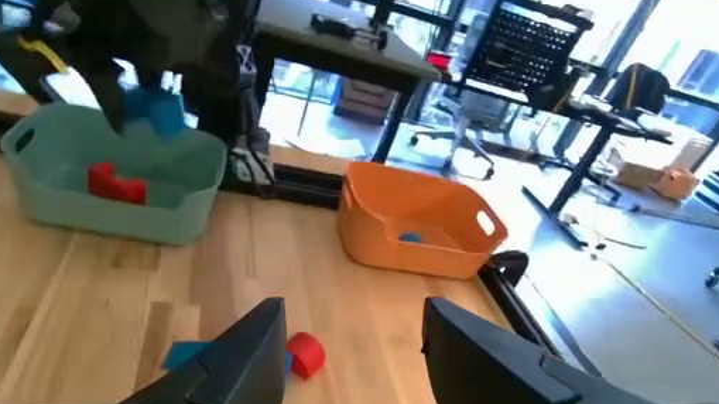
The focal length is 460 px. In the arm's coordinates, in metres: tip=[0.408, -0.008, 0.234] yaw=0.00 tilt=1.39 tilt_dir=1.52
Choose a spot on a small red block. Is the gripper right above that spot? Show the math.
Small red block: at (307, 352)
Spot straight below the gripper: below the image
Offset right in the image ≈ 0.041 m
Offset up in the image ≈ 0.203 m
Image right, in the arm's axes = (cos(yaw), sin(yaw)) = (cos(0.00), sin(0.00)) = (1.000, 0.000)
Image up, in the arm's axes = (-sin(yaw), cos(yaw)) = (0.000, 1.000)
Move = offset right × image right + offset up × image up = 0.041 × (1.000, 0.000) + 0.203 × (0.000, 1.000) = (0.041, 0.203) m
New position = tip + move = (0.408, -0.008) + (0.041, 0.203) = (0.449, 0.195) m
Length of the move = √(0.041² + 0.203²) = 0.207 m
Lined up (within 0.02 m)? 0.207 ≥ 0.02, so no
